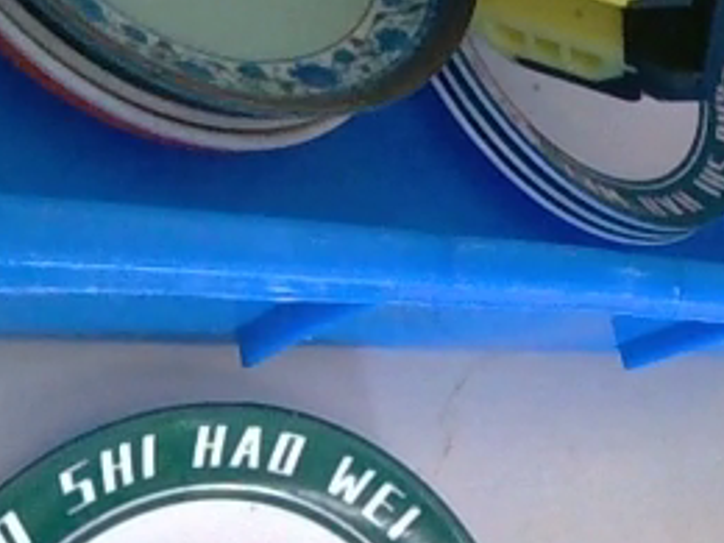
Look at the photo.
1. Could you figure out which of the point at (561, 396) and the point at (68, 321) is farther away?
point at (561, 396)
2. Which is nearer in depth, the point at (664, 20) or the point at (112, 524)?
point at (112, 524)
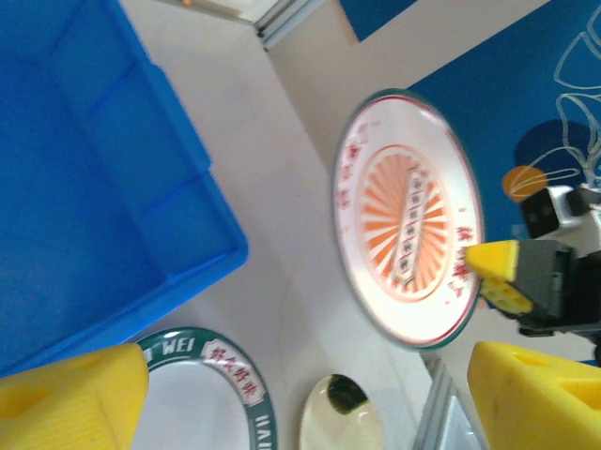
3. Could you figure out which of the point at (348, 178) and the point at (306, 262) is farther away?
point at (306, 262)
4. Which is nearer in depth, the point at (324, 347) or the point at (511, 51)?
point at (324, 347)
